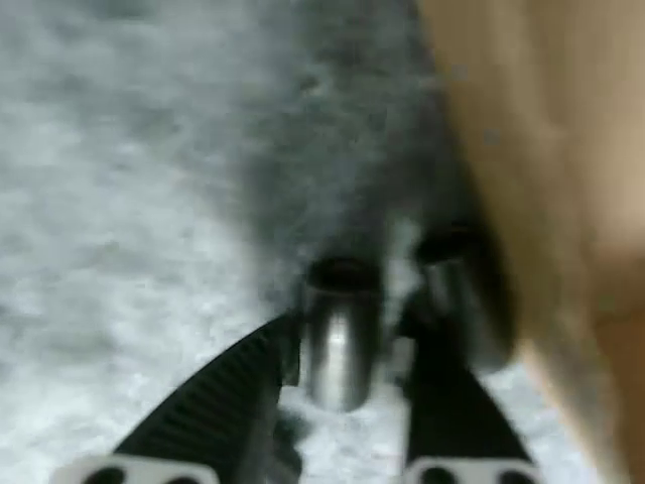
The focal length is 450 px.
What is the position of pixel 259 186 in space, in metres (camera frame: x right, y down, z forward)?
(-0.014, -0.011, 0.087)

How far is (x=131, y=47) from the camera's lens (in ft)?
0.256

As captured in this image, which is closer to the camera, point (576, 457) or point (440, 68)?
point (440, 68)

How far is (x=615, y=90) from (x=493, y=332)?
0.172 feet

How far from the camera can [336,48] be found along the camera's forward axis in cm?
7.6

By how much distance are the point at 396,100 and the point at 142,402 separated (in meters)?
0.094

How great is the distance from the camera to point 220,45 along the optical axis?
77mm

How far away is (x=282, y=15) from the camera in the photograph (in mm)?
75

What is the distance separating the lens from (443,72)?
78mm

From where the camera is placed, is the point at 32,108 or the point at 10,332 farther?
the point at 10,332

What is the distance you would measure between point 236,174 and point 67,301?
0.051 metres

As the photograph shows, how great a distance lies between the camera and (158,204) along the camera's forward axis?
0.295 feet

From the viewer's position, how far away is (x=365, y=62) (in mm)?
77

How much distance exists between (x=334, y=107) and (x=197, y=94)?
0.080 ft

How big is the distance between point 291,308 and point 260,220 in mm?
21

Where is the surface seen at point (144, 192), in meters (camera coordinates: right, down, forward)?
(-0.037, -0.010, 0.089)

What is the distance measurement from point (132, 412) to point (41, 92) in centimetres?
7.8

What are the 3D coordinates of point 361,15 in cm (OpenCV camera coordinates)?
(0.4, -3.7, 7.4)

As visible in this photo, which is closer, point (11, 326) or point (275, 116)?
point (275, 116)

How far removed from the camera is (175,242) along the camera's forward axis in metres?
0.093

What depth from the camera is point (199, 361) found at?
107 mm
